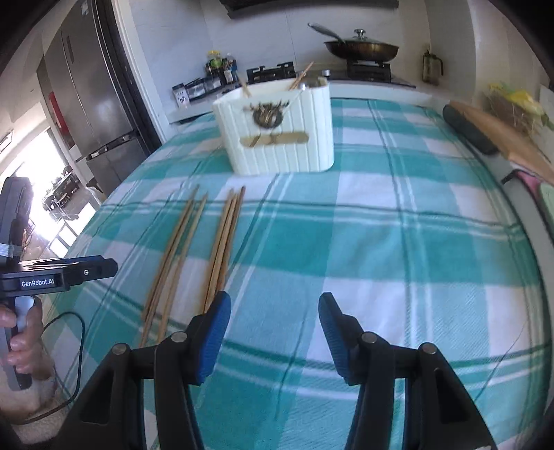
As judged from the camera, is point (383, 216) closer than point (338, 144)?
Yes

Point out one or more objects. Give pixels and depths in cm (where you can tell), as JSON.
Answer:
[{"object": "wooden cutting board", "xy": [499, 135]}, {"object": "holder", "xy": [280, 128], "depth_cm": 24.9}, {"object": "fridge", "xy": [87, 100]}, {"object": "chopsticks", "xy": [219, 249], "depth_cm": 22.9}, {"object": "lidded wok", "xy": [360, 48]}]

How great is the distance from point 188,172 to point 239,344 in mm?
341

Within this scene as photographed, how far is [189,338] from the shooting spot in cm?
7.5

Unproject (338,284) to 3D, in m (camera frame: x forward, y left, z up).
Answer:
(0.180, -0.058, -0.039)

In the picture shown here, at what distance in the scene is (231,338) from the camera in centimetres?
16.5

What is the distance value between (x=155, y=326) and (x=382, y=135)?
0.479 metres

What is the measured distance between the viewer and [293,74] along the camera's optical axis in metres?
0.779

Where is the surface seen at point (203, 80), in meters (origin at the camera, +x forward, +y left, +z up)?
(0.759, 0.331, 0.753)

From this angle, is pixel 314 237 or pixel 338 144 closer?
pixel 314 237

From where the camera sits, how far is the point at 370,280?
175 mm

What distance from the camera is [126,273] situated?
0.785 feet

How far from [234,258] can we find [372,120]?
0.447 metres

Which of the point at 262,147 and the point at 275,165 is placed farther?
the point at 275,165

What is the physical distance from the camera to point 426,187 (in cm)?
23.5

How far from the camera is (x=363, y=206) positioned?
235 millimetres

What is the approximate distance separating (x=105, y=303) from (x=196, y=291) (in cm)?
15.1

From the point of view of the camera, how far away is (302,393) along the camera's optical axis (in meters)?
0.125
